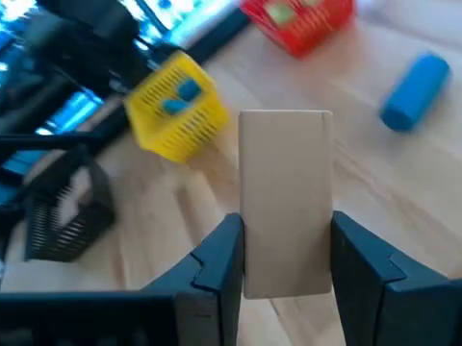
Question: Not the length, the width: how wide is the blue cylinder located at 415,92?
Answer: 3.1 cm.

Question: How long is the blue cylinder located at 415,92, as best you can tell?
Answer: 7.1 cm.

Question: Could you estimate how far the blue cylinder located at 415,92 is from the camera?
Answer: 25.6 cm.

